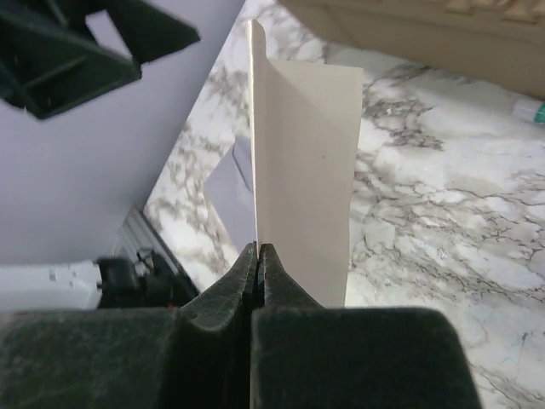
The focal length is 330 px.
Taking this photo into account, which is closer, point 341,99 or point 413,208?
point 341,99

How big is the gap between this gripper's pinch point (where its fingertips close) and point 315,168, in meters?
0.071

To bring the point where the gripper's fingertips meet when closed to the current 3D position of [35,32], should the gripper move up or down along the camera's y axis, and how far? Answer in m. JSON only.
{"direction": "up", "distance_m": 0.129}

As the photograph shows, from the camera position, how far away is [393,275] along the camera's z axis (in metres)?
0.382

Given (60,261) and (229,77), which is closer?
(229,77)

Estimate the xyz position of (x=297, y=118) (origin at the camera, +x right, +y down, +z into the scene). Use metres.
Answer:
(0.012, -0.049, 0.185)

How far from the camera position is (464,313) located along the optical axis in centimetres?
32.8

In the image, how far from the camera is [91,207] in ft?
2.566

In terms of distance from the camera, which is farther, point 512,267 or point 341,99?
point 512,267

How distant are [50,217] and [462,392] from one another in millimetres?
877

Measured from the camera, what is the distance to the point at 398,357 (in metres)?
0.031

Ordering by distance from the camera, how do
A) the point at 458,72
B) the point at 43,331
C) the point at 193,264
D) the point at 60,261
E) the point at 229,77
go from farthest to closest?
the point at 60,261, the point at 229,77, the point at 193,264, the point at 458,72, the point at 43,331

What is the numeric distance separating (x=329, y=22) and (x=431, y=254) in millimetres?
317

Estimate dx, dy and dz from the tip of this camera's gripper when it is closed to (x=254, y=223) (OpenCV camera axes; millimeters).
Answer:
(-29, 8, 400)

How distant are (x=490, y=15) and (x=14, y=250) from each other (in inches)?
35.55

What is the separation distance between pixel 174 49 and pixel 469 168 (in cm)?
32.1

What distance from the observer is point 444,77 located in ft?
1.294

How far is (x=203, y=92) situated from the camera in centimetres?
74.6

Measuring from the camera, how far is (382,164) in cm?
42.2

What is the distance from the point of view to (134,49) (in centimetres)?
30.6

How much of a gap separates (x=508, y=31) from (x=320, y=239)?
18.2cm

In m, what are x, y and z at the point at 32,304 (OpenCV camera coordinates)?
(-0.338, 0.136, 0.459)

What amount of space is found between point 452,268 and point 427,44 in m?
0.234

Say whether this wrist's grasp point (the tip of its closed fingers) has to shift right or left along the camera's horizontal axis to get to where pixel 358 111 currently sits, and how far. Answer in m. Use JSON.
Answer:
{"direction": "right", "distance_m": 0.055}

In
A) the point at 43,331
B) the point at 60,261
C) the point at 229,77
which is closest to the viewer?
the point at 43,331

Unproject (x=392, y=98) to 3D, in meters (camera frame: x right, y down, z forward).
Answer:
(0.153, -0.142, 0.435)

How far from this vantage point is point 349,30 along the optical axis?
42.6 cm
